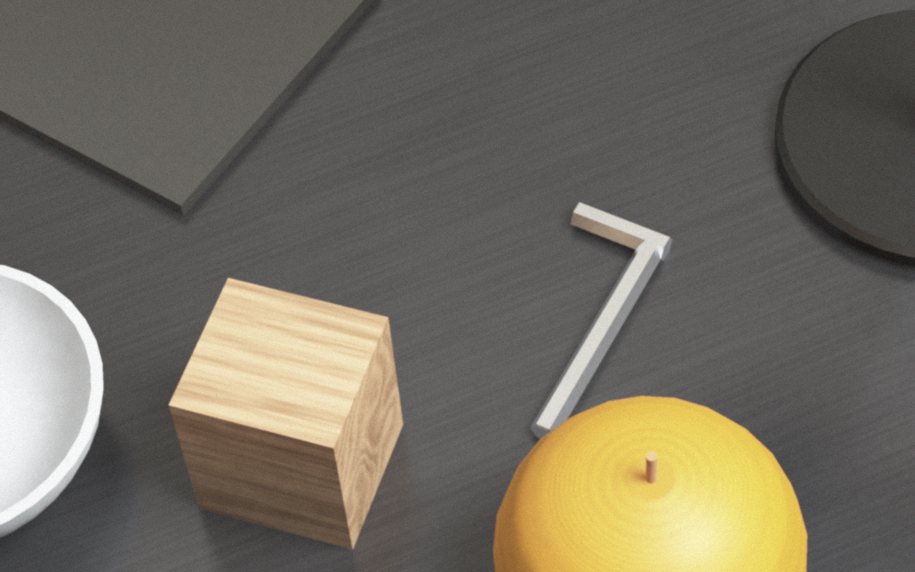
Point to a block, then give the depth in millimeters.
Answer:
(289, 412), 582 millimeters

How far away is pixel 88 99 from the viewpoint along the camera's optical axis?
704mm

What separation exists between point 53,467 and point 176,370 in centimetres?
4.6

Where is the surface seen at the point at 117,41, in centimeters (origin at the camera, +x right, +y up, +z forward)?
(-10.2, 7.3, 71.6)

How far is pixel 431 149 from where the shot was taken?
692 millimetres

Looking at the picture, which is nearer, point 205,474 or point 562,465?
point 562,465

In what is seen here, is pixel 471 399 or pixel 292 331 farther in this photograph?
pixel 471 399

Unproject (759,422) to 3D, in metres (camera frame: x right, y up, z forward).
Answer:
(0.080, -0.036, 0.633)

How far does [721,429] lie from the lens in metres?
0.559

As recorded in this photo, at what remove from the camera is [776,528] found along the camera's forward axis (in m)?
0.549

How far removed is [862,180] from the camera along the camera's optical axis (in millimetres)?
667

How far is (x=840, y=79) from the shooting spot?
0.688 meters

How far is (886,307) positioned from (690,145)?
0.253ft

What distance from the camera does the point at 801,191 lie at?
0.668 metres

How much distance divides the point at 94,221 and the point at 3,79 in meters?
0.060

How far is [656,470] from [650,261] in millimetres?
127

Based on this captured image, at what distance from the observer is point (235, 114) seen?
697mm

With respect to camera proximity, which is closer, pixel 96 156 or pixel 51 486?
pixel 51 486
